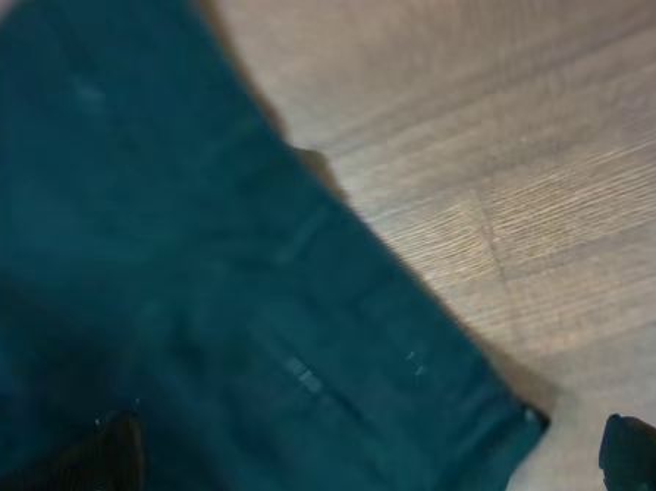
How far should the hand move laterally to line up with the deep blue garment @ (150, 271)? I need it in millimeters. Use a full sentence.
Measured left/right from the fingertips, the deep blue garment @ (150, 271) sits 165 mm to the left.
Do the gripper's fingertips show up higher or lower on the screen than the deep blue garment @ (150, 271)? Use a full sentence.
The gripper's fingertips are lower in the image.
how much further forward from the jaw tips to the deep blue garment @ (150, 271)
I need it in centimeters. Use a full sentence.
The along-axis distance from the fingertips to the deep blue garment @ (150, 271) works out to 22.8 cm.
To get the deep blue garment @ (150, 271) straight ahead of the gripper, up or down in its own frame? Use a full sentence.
For pointing at the deep blue garment @ (150, 271), the required vertical shift in the gripper's own frame is down.
